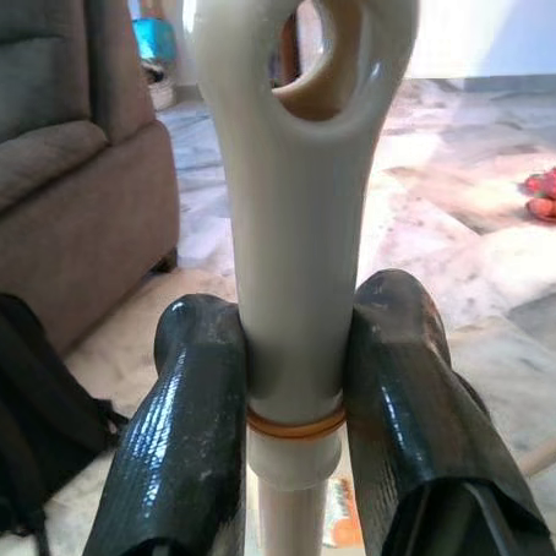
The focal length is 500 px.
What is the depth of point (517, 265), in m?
1.316
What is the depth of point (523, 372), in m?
1.020
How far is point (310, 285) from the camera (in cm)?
7.8
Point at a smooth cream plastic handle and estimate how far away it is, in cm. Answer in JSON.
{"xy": [299, 141], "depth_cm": 6.4}
